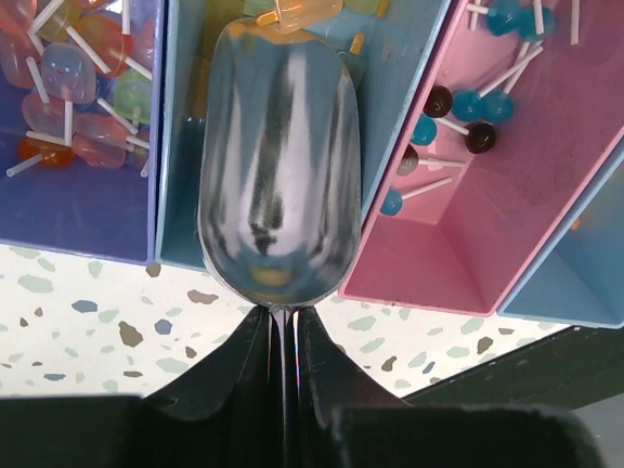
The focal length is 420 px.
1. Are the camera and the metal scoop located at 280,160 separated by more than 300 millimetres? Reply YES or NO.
NO
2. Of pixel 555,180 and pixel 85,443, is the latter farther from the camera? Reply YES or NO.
NO
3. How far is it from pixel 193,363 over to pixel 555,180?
It comes to 263 millimetres.
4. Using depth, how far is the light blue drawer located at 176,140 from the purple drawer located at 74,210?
Approximately 60 millimetres.
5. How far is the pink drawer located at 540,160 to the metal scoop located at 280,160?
That's roughly 121 millimetres.
